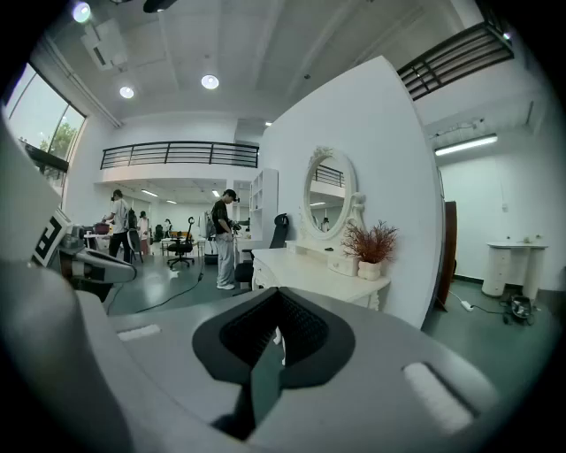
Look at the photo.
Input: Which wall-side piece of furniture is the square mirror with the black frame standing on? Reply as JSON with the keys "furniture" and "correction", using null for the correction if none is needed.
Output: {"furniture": "white dressing table", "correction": "The mirror is oval and its frame is white, not square and black."}
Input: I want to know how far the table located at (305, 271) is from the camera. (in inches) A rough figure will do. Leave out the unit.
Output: 27
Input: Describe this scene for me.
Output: This is a wide fisheye view of a bright, high-ceilinged room with white walls, a greenish floor and an upper level behind dark railings. A few people are standing in the work area on the left, near desks and office chairs, and white furniture stands by the partition wall in the middle. A dark gripper is in the foreground.
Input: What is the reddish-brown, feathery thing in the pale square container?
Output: A plant, possibly dried or artificial
